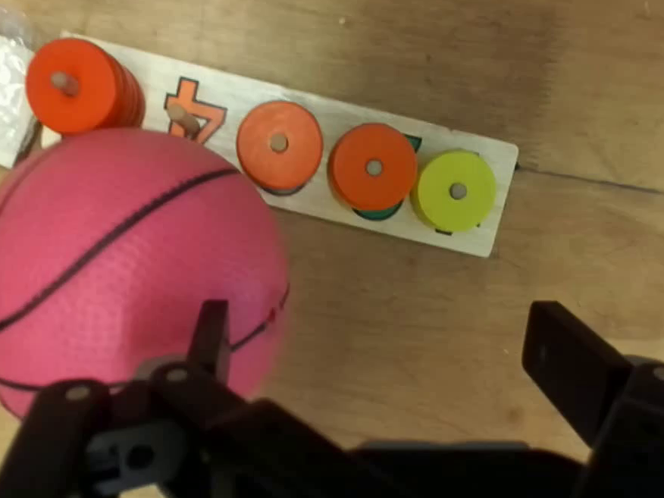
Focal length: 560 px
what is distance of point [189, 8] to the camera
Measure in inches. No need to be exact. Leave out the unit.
10
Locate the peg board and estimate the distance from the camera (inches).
[314, 106], 10 inches
